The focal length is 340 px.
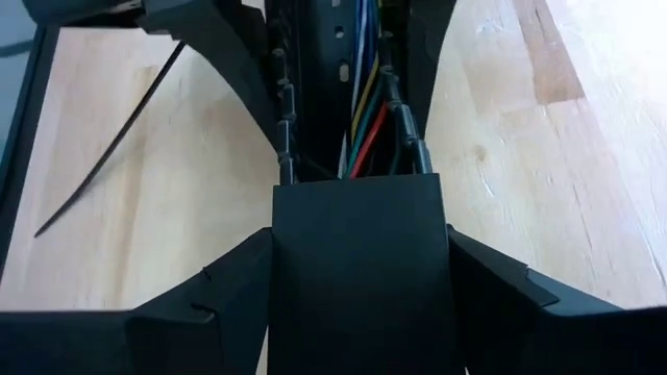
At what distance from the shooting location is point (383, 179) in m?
0.092

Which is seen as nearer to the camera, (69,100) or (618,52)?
(618,52)

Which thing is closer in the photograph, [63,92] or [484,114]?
[484,114]

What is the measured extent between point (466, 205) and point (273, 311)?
8.9 cm

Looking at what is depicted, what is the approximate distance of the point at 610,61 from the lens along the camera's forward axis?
14.6 cm

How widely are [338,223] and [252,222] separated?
7.1 cm

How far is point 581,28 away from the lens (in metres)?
0.154

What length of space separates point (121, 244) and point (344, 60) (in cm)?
13.2

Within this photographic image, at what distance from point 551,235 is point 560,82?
6.9 centimetres

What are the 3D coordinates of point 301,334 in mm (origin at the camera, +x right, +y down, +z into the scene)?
(-8, 36, 84)

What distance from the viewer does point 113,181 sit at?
0.563ft

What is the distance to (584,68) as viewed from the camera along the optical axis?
0.148 metres

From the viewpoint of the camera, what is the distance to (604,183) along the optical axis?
0.426 ft

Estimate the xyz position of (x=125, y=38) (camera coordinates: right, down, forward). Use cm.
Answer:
(-12.9, -9.3, 20.8)

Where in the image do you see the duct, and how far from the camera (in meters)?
[361,240], 0.088 meters

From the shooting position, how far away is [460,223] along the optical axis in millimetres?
135

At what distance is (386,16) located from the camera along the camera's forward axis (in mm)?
125

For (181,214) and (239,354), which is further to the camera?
(181,214)
